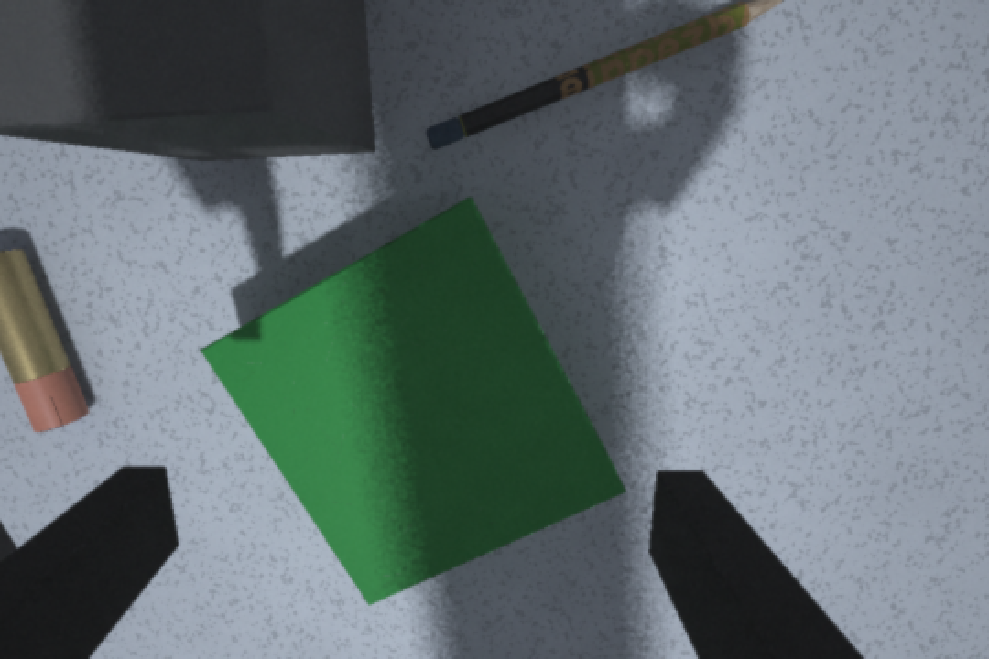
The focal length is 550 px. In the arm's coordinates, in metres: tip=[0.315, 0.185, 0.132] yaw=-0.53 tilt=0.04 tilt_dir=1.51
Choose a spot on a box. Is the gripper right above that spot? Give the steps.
Box: pixel (418, 407)
Going straight down, the gripper lands at: (433, 402)
Offset right in the picture ≈ -0.005 m
Offset up in the picture ≈ -0.002 m
Picture right, in the arm's axes = (cos(yaw), sin(yaw)) = (cos(-0.53), sin(-0.53)) = (0.863, -0.506)
Picture up, in the arm's axes = (-sin(yaw), cos(yaw)) = (0.506, 0.863)
Move = offset right × picture right + offset up × picture up = -0.005 × (0.863, -0.506) + (-0.002) × (0.506, 0.863) = (-0.005, 0.001) m
Target = tip + move = (0.315, 0.185) + (-0.005, 0.001) = (0.310, 0.186) m
Distance to move = √((-0.005)² + 0.001²) = 0.005 m
Lined up (within 0.02 m)? 0.005 < 0.02, so yes
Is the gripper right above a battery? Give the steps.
Battery: pixel (26, 337)
Going straight down, the gripper lands at: (433, 402)
Offset right in the picture ≈ -0.145 m
Offset up in the picture ≈ 0.017 m
Picture right, in the arm's axes = (cos(yaw), sin(yaw)) = (cos(-0.53), sin(-0.53)) = (0.863, -0.506)
Picture up, in the arm's axes = (-sin(yaw), cos(yaw)) = (0.506, 0.863)
Move = offset right × picture right + offset up × picture up = -0.145 × (0.863, -0.506) + 0.017 × (0.506, 0.863) = (-0.117, 0.088) m
Target = tip + move = (0.315, 0.185) + (-0.117, 0.088) = (0.198, 0.273) m
Distance to move = √((-0.117)² + 0.088²) = 0.146 m
Lined up (within 0.02 m)? 0.146 ≥ 0.02, so no
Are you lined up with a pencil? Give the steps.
Pencil: pixel (597, 72)
Going straight down, the gripper lands at: (433, 402)
Offset right in the picture ≈ 0.051 m
Offset up in the picture ≈ 0.101 m
Picture right, in the arm's axes = (cos(yaw), sin(yaw)) = (cos(-0.53), sin(-0.53)) = (0.863, -0.506)
Picture up, in the arm's axes = (-sin(yaw), cos(yaw)) = (0.506, 0.863)
Move = offset right × picture right + offset up × picture up = 0.051 × (0.863, -0.506) + 0.101 × (0.506, 0.863) = (0.095, 0.061) m
Target = tip + move = (0.315, 0.185) + (0.095, 0.061) = (0.410, 0.246) m
Distance to move = √(0.095² + 0.061²) = 0.113 m
Lined up (within 0.02 m)? 0.113 ≥ 0.02, so no
